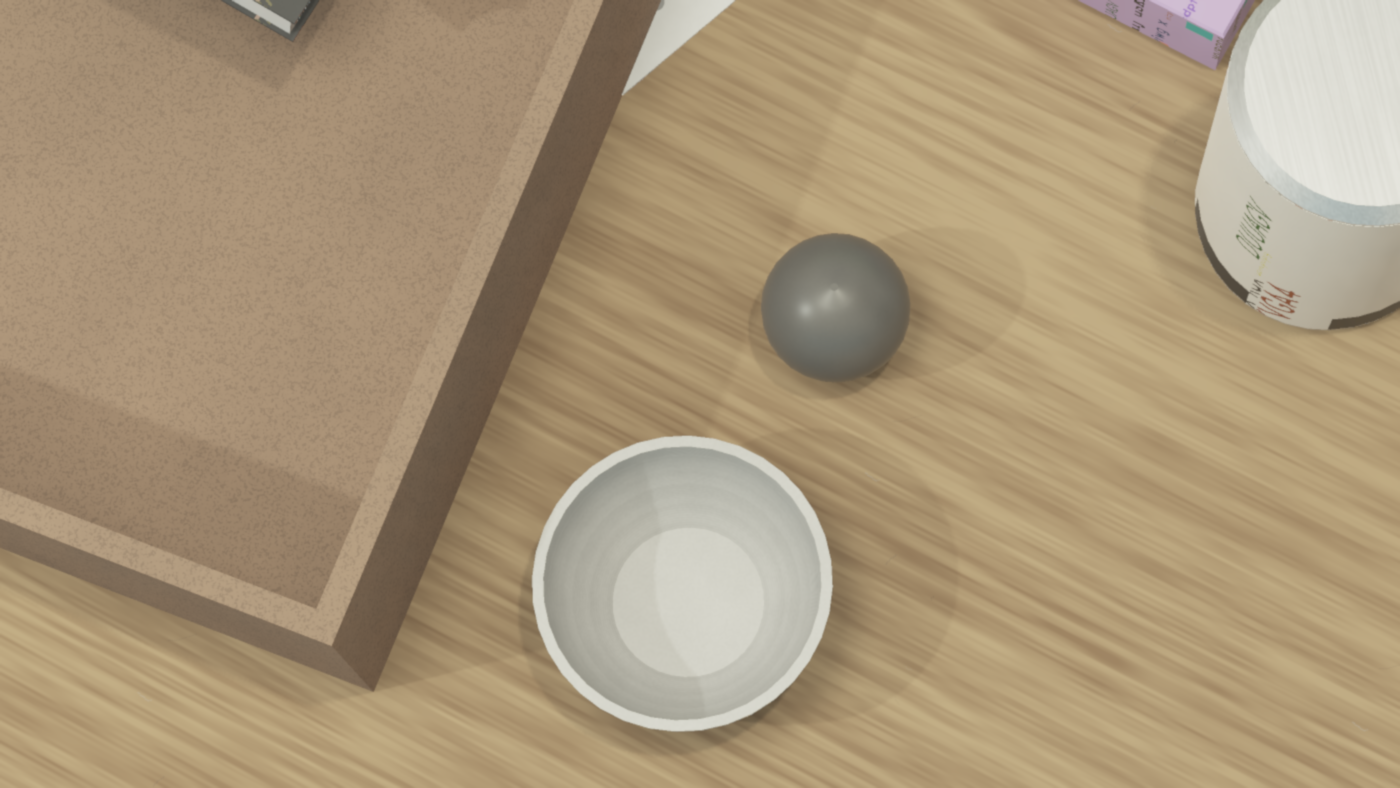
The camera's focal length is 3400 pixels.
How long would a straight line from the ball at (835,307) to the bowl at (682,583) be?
around 92 mm

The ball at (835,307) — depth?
around 951 mm

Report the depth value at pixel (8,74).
around 1024 mm

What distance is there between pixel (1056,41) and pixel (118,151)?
around 282 mm

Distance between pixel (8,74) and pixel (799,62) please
around 238 mm

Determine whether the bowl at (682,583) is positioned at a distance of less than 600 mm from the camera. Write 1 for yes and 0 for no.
0

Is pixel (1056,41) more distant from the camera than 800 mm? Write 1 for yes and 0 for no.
1

